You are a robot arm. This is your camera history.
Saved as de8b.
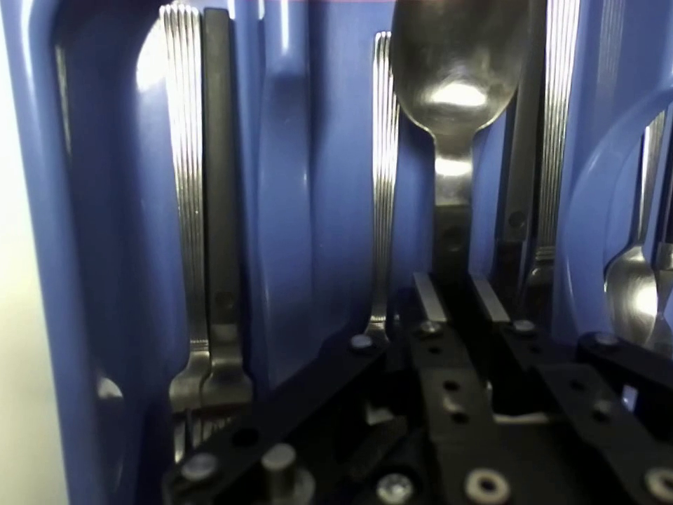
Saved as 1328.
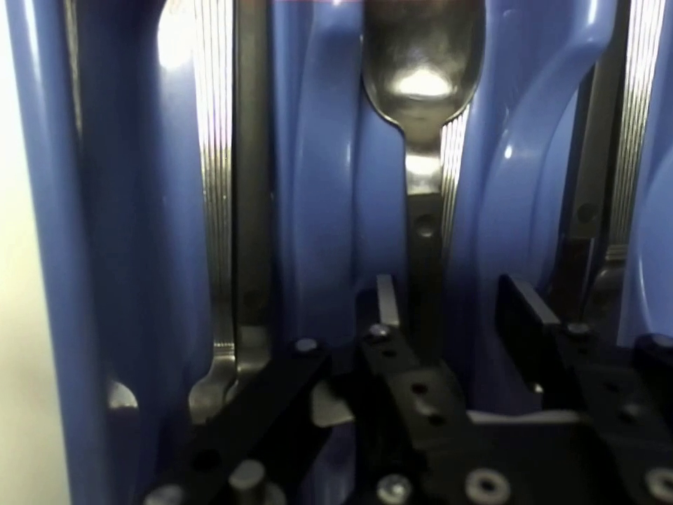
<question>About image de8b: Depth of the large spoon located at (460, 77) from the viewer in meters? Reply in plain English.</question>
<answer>Depth: 0.153m.</answer>
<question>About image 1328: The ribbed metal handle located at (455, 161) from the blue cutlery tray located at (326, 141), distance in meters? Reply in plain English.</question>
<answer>Around 0.046m, point to point.</answer>
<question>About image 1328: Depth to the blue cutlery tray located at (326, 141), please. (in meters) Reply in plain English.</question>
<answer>Maybe 0.149m.</answer>
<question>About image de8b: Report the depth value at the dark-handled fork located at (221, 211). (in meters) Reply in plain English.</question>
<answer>0.176m.</answer>
